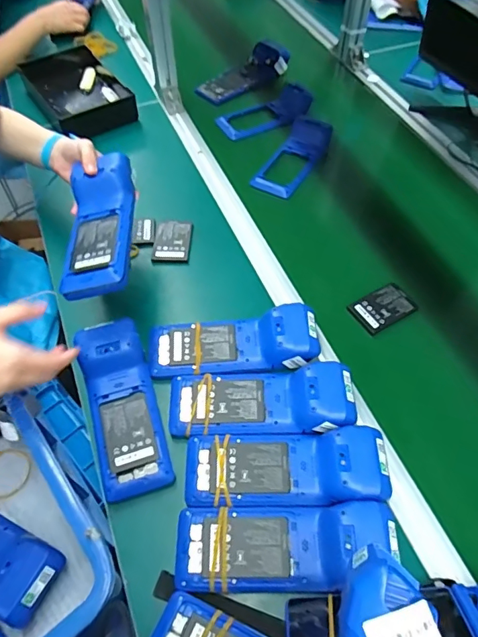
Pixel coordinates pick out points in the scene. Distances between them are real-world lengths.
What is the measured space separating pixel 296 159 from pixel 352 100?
1.177 ft

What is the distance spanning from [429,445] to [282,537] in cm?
42.7

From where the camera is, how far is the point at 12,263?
2.854ft

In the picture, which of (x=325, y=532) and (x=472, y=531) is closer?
(x=325, y=532)

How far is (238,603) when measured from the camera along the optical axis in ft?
1.567

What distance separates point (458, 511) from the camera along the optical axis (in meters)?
0.785

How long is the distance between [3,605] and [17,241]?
1.107 m

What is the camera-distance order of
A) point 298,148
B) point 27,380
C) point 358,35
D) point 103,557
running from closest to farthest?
point 103,557
point 27,380
point 298,148
point 358,35

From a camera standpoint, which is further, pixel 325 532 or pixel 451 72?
pixel 451 72

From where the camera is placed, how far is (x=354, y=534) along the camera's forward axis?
45.8 cm

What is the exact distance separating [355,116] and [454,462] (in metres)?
0.810

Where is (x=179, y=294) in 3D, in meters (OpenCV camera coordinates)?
(-0.090, -0.037, 0.702)

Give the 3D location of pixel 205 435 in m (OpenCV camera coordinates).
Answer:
(-0.041, 0.141, 0.555)

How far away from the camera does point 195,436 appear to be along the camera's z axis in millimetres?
554

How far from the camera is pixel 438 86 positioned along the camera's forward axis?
0.995 metres

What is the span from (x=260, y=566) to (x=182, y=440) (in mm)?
166

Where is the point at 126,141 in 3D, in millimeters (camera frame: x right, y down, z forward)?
(-220, -347, 908)

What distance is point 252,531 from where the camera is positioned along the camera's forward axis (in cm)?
49.3

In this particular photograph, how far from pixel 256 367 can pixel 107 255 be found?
23.4cm

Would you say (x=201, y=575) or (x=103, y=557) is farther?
(x=201, y=575)

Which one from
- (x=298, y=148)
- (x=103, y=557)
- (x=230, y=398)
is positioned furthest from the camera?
(x=298, y=148)

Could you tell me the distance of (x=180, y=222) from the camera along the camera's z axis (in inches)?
30.21

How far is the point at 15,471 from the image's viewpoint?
621 mm
